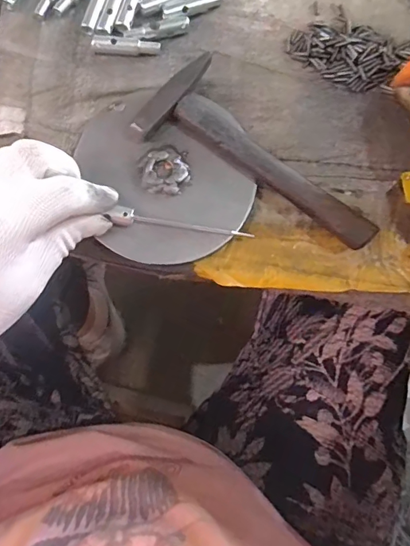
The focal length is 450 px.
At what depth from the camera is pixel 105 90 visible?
1.039 feet

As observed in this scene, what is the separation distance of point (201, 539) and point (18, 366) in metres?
0.235

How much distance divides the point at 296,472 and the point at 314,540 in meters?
0.056

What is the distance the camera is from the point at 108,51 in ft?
1.051

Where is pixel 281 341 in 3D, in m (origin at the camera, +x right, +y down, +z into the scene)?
(0.071, 0.062, 0.444)

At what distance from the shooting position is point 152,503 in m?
0.320

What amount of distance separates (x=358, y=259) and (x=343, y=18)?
197 millimetres

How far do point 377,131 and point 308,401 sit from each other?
0.783 feet

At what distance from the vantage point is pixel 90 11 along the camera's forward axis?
32.1cm

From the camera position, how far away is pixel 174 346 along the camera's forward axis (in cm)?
86.9

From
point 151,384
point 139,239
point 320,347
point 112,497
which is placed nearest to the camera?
point 139,239

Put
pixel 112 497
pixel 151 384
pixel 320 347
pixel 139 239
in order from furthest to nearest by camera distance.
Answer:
pixel 151 384 > pixel 320 347 > pixel 112 497 > pixel 139 239

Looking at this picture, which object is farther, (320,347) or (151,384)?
(151,384)

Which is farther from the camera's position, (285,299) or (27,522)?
(285,299)

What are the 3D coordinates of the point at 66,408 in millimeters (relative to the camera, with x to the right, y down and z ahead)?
(-139, 132, 463)

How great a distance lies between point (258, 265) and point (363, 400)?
0.182 m

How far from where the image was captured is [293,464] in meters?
0.428

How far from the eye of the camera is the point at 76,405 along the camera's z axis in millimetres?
470

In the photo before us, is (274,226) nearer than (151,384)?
Yes

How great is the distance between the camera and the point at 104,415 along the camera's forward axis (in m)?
0.492

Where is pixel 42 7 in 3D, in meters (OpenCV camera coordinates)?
(-0.126, -0.207, 0.322)

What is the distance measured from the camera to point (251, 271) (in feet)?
1.018

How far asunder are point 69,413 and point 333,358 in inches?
10.26
